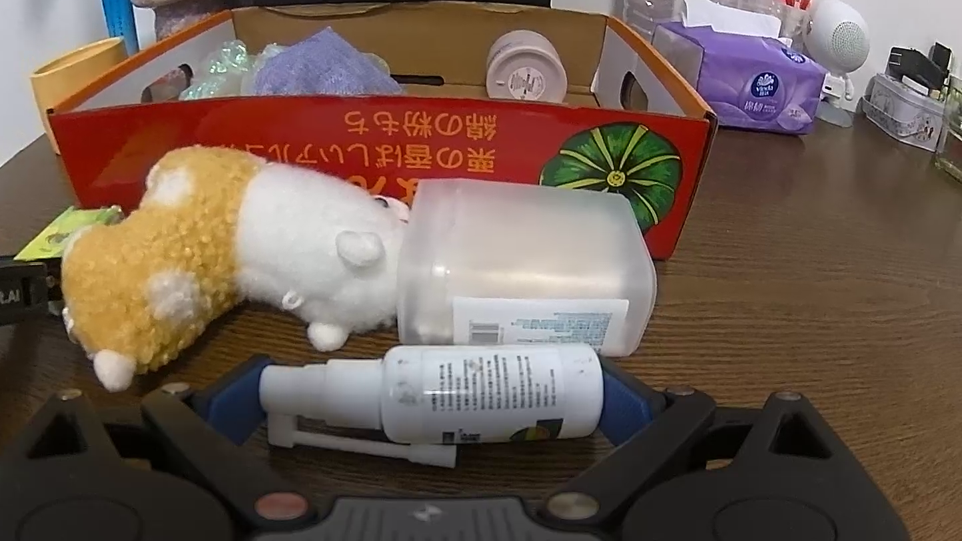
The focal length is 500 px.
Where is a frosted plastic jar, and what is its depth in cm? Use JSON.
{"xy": [522, 269], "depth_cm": 15.4}
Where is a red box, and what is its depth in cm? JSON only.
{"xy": [363, 157], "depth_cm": 20.1}
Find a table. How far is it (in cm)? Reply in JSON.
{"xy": [796, 297], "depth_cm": 18.9}
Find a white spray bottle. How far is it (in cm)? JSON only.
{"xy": [463, 397], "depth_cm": 11.6}
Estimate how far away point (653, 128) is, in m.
0.17
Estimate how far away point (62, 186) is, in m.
0.29
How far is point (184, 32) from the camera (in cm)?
32.6
